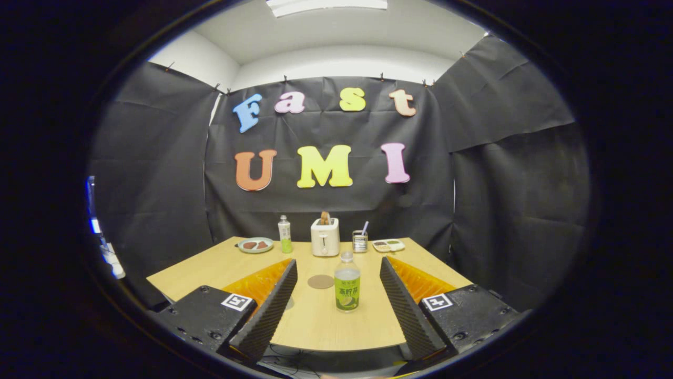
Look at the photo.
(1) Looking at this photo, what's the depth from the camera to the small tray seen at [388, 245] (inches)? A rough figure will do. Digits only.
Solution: 31
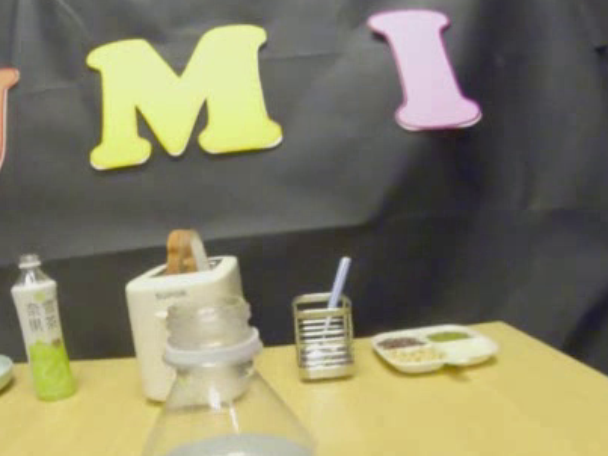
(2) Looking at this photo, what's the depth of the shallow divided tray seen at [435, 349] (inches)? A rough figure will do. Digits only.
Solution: 24
